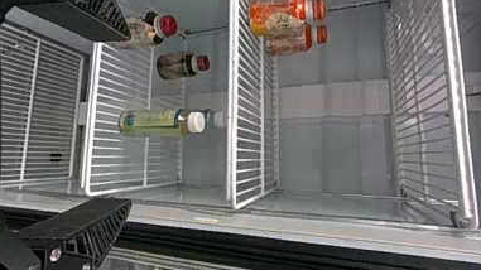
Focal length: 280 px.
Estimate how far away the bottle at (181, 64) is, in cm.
71.9
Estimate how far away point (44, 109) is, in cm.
88.8
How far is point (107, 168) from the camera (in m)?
0.562
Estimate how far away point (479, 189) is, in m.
0.578
